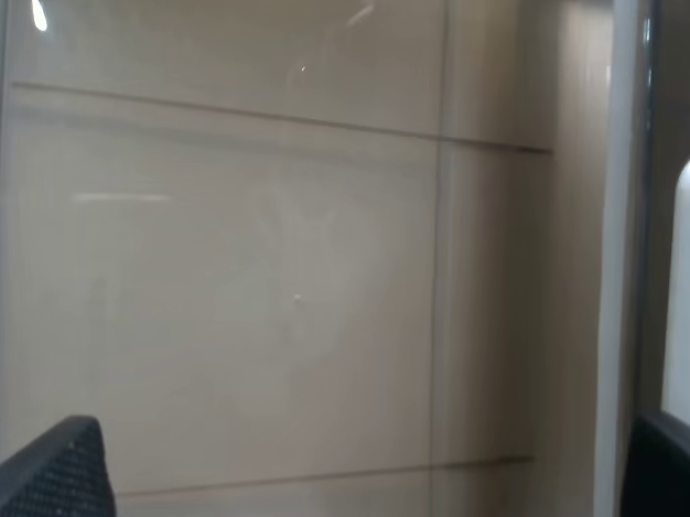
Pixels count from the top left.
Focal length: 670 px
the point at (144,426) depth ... 0.246 m
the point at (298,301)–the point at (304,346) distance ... 0.019 m
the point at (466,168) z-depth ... 0.290 m
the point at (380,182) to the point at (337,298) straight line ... 0.050 m
